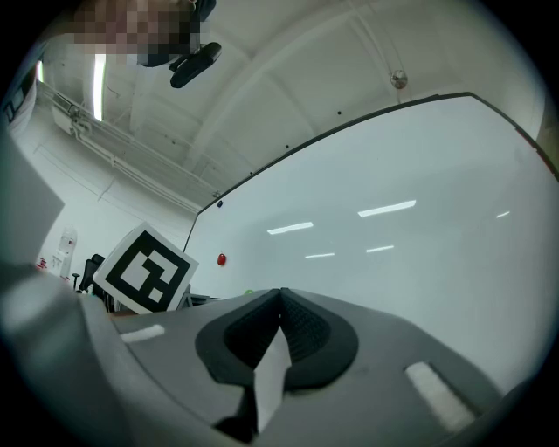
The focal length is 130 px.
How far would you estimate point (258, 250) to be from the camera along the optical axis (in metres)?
0.243

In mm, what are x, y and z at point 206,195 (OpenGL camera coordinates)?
(-1700, 587, -2814)

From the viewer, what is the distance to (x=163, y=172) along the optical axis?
2.228 m

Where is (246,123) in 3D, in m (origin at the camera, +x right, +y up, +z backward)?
(-0.570, 1.689, -1.942)

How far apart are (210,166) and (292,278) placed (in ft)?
10.711

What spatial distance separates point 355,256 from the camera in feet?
0.462

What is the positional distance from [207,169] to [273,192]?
3184 millimetres

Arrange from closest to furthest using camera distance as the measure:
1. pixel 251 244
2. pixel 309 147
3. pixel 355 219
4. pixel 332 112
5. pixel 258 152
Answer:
pixel 355 219, pixel 251 244, pixel 309 147, pixel 332 112, pixel 258 152

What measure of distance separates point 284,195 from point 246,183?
207 mm

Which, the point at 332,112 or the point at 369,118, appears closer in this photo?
the point at 369,118

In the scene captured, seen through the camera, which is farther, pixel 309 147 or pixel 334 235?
pixel 309 147

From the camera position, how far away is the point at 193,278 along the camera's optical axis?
0.372 meters

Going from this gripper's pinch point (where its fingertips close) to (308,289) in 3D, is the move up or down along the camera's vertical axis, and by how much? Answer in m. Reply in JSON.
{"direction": "down", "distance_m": 0.034}

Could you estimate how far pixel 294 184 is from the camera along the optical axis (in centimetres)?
26.9

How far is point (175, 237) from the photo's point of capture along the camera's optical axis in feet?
7.847

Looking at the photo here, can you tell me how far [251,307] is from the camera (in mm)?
72

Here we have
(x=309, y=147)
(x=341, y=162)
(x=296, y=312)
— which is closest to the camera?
(x=296, y=312)

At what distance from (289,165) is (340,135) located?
14.0 centimetres

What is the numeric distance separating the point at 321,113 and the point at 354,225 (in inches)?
94.42

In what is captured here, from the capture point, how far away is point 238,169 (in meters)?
2.781

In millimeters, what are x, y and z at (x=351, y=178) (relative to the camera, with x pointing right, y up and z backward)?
(115, 68, -191)

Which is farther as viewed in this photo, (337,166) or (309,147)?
(309,147)

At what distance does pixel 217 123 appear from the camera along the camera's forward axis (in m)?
1.915

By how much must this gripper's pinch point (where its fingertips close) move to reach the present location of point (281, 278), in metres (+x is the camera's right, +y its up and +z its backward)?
(0.010, -0.031, -0.080)

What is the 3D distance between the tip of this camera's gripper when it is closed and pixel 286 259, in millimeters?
93

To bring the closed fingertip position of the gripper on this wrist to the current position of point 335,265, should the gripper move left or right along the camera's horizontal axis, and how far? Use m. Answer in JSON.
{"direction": "right", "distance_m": 0.075}

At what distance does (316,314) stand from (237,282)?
21.7 cm
